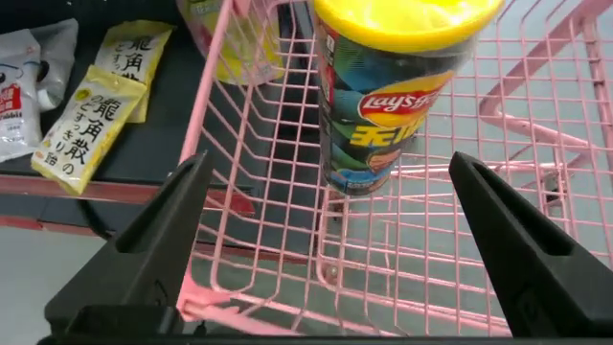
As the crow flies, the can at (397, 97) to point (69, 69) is 64.7 centimeters.
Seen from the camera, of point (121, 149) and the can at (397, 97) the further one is point (121, 149).
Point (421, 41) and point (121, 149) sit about 49.3 centimeters from each other.
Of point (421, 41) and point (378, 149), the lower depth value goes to point (421, 41).
